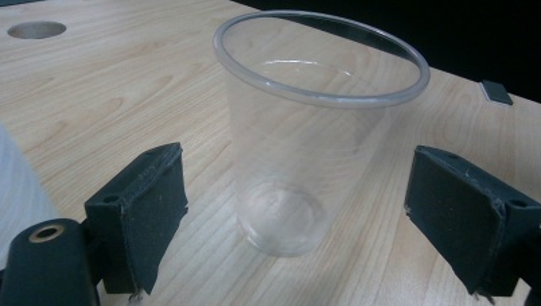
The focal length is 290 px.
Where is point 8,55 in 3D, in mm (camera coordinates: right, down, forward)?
(-228, -85, 252)

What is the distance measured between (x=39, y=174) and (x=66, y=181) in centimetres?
1.6

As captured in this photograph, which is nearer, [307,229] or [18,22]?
[307,229]

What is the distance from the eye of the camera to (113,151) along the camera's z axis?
18.0 cm

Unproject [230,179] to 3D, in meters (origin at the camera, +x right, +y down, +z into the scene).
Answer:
(-0.024, 0.016, 0.174)

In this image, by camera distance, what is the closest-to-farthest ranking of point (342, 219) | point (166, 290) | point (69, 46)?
point (166, 290)
point (342, 219)
point (69, 46)

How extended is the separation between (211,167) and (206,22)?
0.257 meters

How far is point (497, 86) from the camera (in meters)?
0.315

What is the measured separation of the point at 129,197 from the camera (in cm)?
6.6

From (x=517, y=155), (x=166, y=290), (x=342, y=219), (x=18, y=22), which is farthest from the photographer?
(x=18, y=22)

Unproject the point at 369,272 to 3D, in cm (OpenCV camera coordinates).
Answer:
(4.7, 5.7, 13.9)

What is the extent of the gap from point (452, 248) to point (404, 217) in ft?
0.303

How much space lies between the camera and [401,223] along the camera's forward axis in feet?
0.538

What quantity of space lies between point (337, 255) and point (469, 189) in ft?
0.275

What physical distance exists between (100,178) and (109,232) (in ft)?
0.381

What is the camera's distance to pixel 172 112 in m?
0.217

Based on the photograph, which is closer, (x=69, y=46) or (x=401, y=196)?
(x=401, y=196)

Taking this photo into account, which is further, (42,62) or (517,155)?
(42,62)

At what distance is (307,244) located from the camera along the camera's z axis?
0.456 feet

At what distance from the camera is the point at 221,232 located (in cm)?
14.7

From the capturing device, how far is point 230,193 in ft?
0.545

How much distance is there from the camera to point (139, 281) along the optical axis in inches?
2.70

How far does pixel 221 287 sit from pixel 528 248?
0.107 metres
